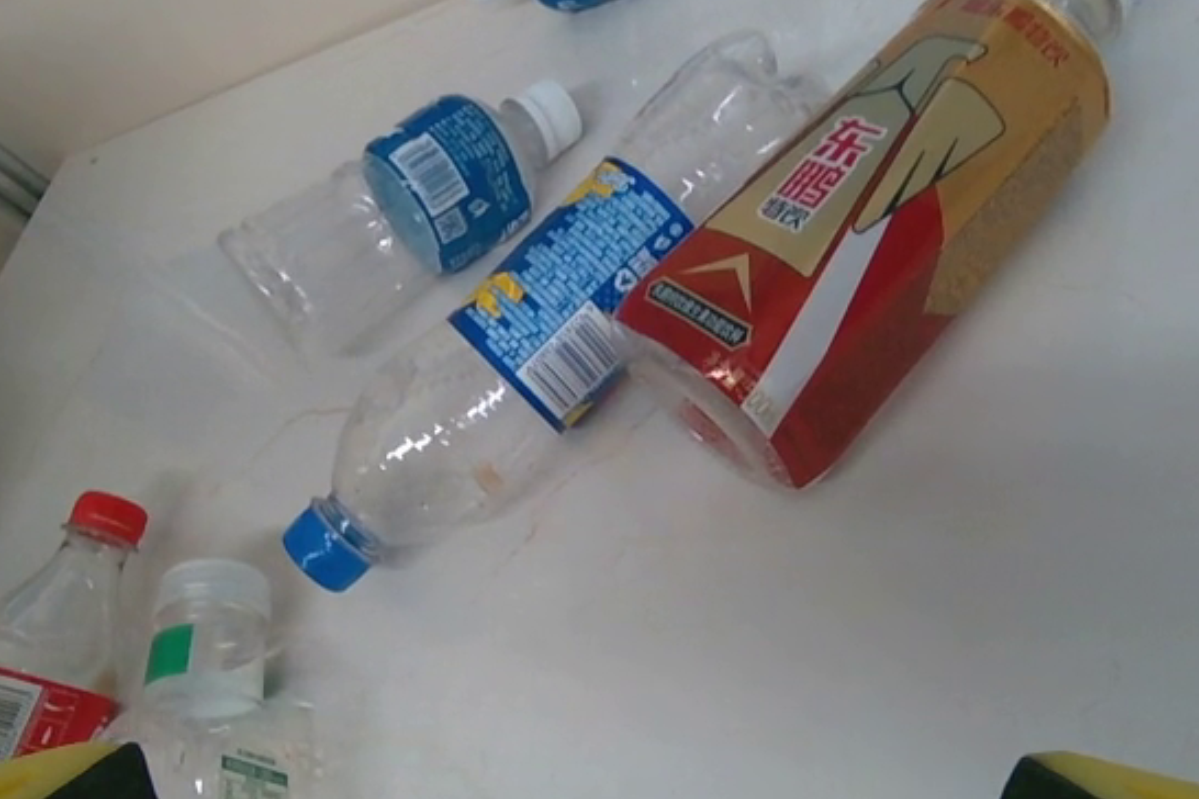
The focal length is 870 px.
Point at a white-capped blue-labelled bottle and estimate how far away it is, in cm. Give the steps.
Pixel: (350, 251)
Edge pixels: (268, 304), (576, 109)
Size in pixels = √((576 − 268)² + (304 − 109)²) = 365 px
Physical size ≈ 15.7 cm
Depth = focal length × physical size / size in pixels = 870 × 15.7 / 365 = 37.4 cm
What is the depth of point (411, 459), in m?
0.280
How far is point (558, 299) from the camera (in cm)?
26.9
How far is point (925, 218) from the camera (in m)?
0.218
